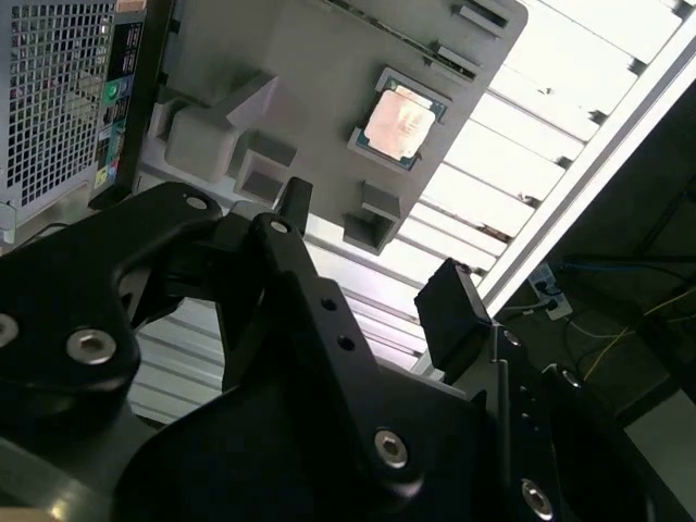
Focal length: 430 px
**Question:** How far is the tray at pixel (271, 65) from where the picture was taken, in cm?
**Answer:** Estimated at 31.3 cm.

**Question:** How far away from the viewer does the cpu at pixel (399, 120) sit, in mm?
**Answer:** Roughly 315 mm from the viewpoint.

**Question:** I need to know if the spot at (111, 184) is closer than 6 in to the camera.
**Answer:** no

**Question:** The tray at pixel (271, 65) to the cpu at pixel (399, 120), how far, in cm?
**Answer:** Looks like 10.2 cm.

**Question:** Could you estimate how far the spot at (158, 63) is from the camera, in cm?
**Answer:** Roughly 30.8 cm.

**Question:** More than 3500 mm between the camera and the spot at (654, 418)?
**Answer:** no

